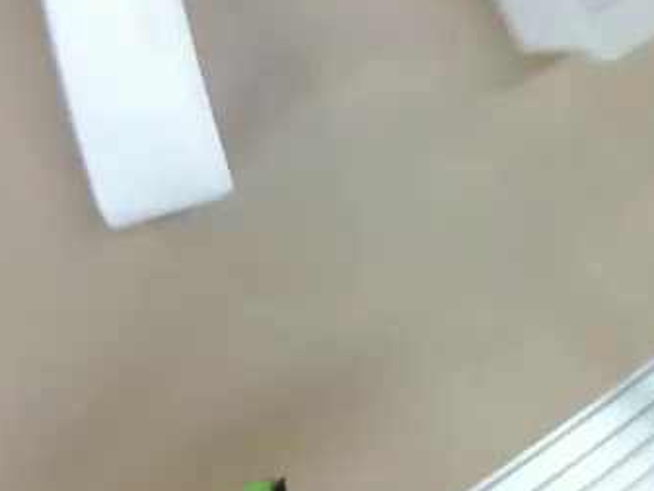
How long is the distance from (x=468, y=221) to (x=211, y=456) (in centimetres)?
17.0

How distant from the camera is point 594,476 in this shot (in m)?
0.54

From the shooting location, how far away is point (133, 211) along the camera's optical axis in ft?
0.80

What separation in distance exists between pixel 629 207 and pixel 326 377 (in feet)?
0.61

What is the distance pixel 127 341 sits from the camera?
1.035 ft

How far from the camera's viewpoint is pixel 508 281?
348 millimetres

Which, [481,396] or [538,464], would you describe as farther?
[538,464]

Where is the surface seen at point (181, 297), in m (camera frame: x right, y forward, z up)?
(-0.067, 0.318, -0.023)

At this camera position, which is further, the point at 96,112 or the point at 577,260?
the point at 577,260

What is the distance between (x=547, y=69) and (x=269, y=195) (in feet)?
0.51

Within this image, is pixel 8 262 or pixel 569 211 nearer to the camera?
pixel 8 262

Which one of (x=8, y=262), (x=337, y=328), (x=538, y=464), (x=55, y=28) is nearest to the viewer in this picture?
(x=55, y=28)

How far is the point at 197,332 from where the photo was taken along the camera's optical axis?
12.64 inches

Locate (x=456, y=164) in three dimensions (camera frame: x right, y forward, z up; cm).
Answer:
(6.2, 33.6, 3.9)

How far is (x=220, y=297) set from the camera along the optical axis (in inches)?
12.65

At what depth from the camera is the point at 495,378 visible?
1.158 feet

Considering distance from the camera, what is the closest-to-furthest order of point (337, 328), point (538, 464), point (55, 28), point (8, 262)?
point (55, 28) < point (8, 262) < point (337, 328) < point (538, 464)

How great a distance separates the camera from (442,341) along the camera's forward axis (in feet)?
1.13

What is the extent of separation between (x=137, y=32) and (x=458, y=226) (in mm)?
181

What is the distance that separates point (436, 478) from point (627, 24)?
0.796 ft

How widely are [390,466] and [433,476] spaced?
0.99 inches

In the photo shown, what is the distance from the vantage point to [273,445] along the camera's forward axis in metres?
0.34

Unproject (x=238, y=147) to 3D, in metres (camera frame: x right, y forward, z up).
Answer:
(-0.040, 0.315, 0.044)
